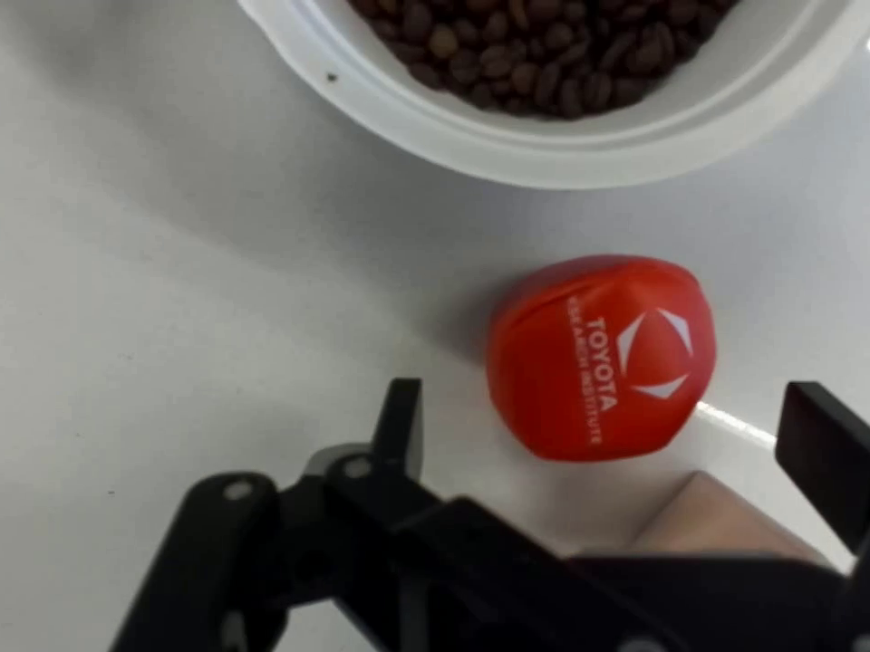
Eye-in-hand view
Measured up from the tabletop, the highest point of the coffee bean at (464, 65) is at 0.7 in.
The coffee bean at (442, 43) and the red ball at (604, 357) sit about 3.5 in from each other.
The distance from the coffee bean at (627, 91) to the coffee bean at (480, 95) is 1.5 in.
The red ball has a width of 2.1 in.
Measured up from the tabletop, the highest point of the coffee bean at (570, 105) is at 0.8 in.
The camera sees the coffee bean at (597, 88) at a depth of 6.6 in.
